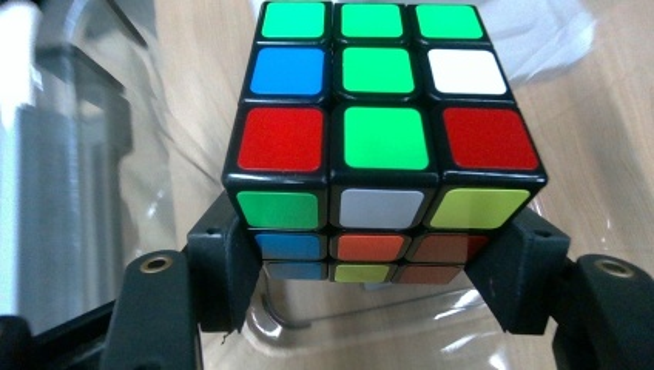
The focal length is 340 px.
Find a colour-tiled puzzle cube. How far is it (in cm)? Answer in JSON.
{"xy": [384, 168], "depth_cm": 6.1}
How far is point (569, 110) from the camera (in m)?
0.241
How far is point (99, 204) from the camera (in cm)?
19.9
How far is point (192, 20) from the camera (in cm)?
23.3
